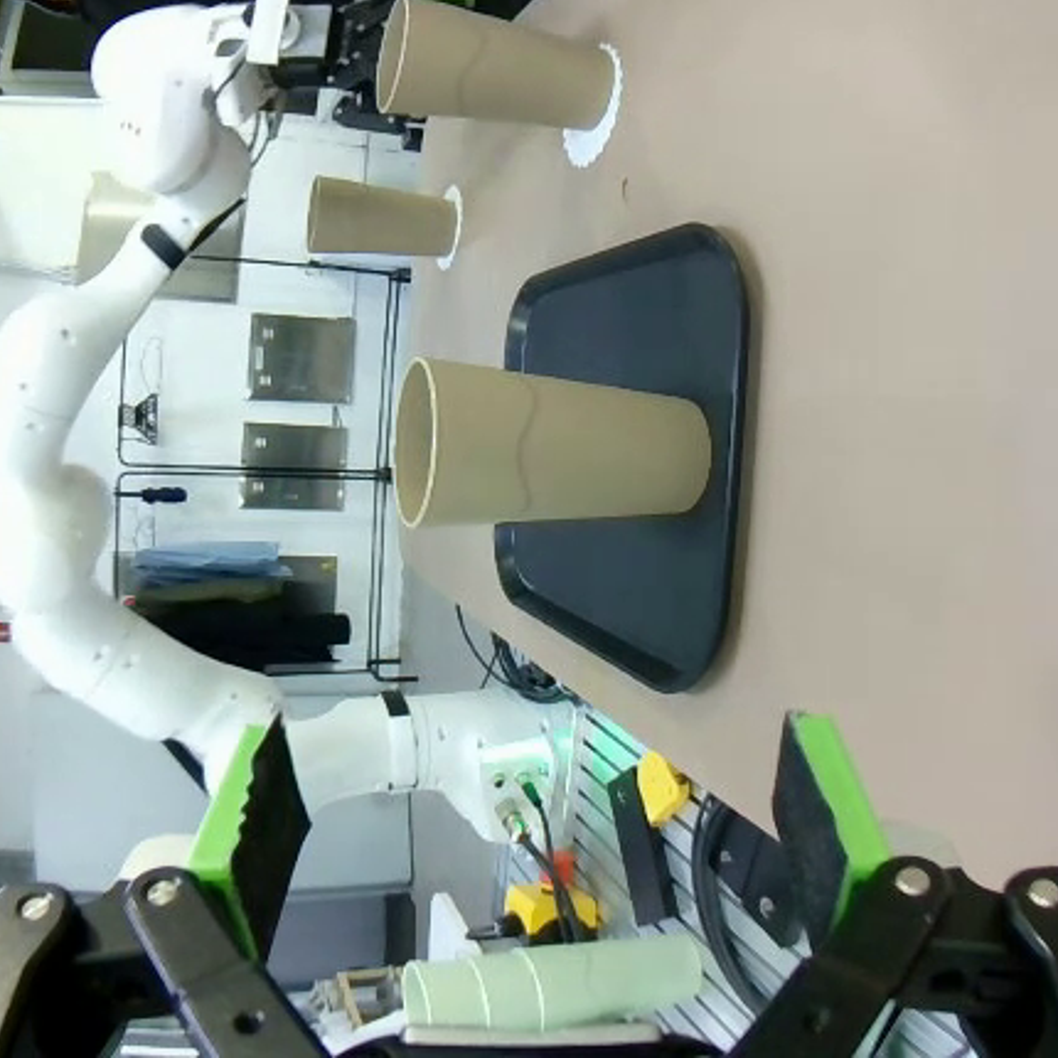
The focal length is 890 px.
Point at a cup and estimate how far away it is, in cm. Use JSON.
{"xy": [495, 444], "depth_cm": 42.1}
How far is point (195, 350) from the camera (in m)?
3.941
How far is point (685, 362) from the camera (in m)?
0.501
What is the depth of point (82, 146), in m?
3.825
